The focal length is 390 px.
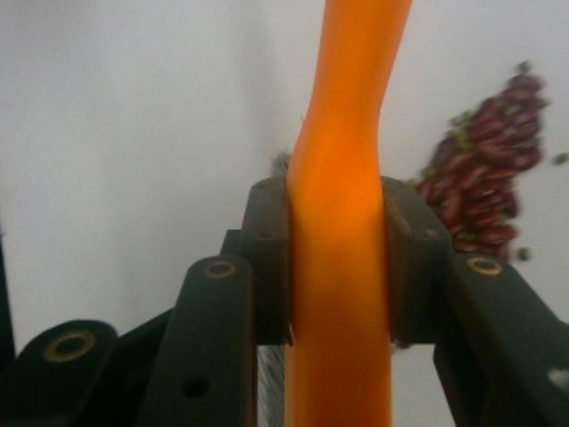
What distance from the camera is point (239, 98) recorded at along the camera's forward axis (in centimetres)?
18.8

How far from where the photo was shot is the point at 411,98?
178 mm

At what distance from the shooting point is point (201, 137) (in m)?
0.186

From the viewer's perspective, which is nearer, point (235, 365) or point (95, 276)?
point (235, 365)

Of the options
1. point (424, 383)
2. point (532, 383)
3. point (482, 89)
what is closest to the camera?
point (532, 383)

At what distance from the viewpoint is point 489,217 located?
0.161m

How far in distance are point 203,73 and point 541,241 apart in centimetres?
17.3

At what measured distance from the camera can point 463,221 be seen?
0.531 feet

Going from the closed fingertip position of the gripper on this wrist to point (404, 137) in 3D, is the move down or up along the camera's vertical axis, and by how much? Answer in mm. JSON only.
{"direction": "up", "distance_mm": 41}

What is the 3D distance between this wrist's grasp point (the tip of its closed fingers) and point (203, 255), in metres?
0.079

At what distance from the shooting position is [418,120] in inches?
6.89

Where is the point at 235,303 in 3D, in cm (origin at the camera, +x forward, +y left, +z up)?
(6.4, 0.8, -1.5)

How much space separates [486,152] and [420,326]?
0.119m

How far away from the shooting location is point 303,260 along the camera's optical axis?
3.22 inches

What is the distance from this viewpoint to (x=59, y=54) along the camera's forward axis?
0.206 metres

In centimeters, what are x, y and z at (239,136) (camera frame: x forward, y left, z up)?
(18.4, 2.1, 3.7)

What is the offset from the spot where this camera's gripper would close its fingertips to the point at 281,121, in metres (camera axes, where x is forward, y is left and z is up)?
(0.071, 0.014, 0.050)

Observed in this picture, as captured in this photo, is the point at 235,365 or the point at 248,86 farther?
the point at 248,86

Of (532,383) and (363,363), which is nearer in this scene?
(532,383)

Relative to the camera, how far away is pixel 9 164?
194 mm

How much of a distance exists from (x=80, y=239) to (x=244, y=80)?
0.351 feet

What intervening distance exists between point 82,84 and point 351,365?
0.641 ft

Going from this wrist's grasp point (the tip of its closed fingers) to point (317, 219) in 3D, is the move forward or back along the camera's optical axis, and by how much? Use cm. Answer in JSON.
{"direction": "back", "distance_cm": 3.2}

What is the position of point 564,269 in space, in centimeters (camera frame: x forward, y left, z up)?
(15.4, -11.5, -2.3)

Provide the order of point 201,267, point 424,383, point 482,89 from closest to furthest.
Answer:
point 201,267 → point 424,383 → point 482,89

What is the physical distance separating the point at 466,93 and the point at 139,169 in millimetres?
157

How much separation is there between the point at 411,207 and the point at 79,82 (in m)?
0.189
